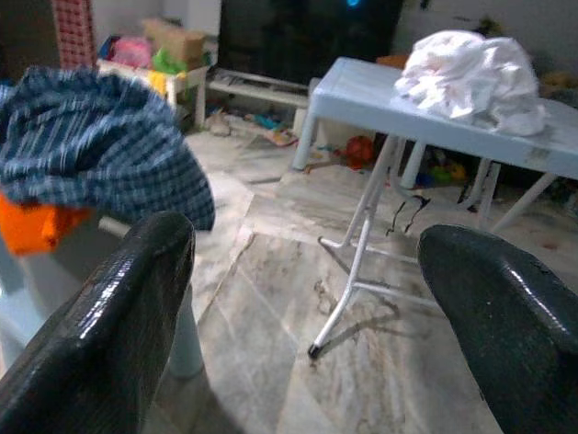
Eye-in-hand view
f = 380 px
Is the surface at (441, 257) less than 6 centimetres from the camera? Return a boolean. False
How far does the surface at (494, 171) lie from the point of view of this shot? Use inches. It's about 42.7 inches away.
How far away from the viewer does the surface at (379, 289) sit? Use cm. Its depth is about 115.9 centimetres.
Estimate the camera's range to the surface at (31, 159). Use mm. 463 millimetres or so.
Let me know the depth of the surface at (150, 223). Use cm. 8.3 centimetres.
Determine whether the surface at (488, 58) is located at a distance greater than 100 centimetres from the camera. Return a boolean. False
